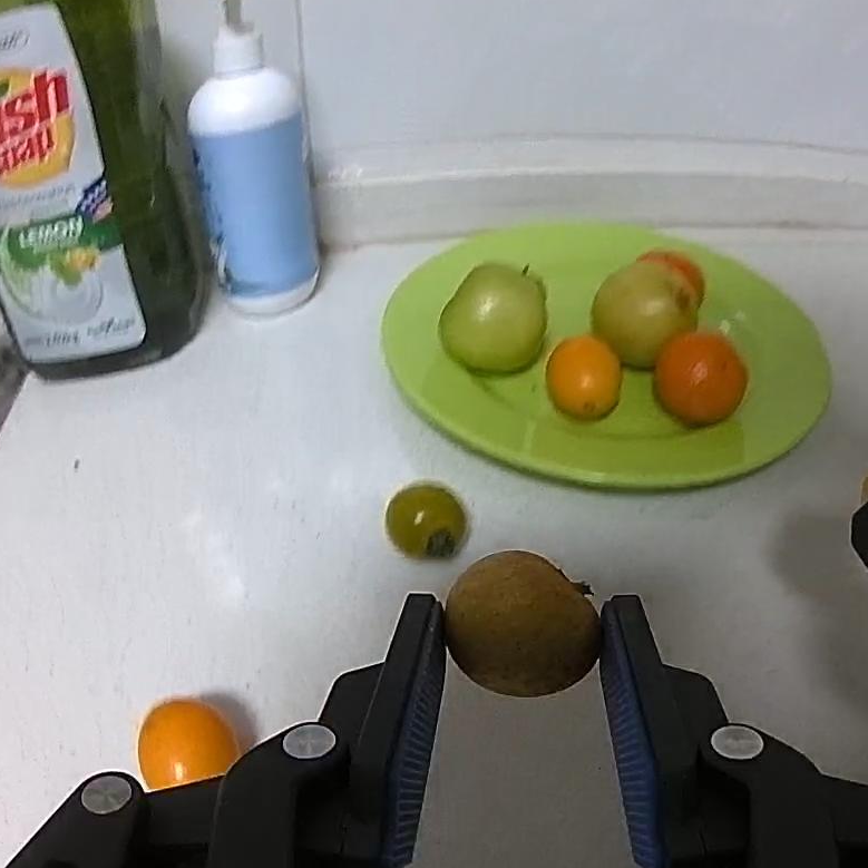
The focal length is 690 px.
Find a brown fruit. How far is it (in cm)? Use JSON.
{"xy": [519, 626], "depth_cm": 11.0}
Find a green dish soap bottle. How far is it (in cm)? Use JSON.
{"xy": [68, 148], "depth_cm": 23.4}
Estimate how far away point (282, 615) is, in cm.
22.3
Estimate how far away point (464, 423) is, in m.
0.27
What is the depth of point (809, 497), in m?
0.27
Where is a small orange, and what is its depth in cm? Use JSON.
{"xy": [699, 374], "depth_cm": 27.7}
